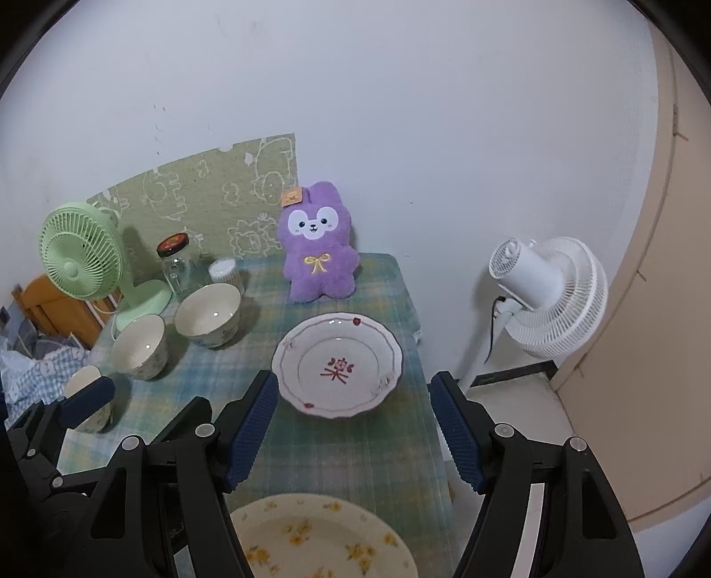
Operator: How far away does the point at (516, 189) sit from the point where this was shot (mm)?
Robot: about 517mm
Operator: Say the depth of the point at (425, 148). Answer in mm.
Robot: about 462mm
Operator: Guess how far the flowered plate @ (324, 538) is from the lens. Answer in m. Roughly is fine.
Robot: about 0.20m
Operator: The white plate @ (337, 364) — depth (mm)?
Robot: about 386mm
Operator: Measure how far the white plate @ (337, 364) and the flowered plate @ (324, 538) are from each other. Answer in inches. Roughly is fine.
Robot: about 9in
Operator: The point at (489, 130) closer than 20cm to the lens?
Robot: no
